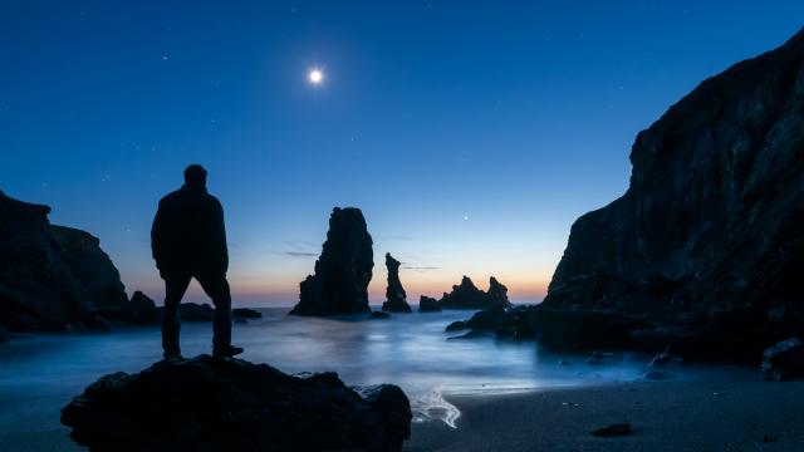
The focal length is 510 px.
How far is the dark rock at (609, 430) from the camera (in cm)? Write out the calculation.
Opposite edges: (591, 433), (632, 429)
Actual span ≈ 37.6 cm
Span in pixels = sqrt((632 - 591)^2 + (433 - 429)^2) = 41 px
Depth = focal length * actual span / span in pixels = 510 * 37.6 / 41 = 467.7 cm
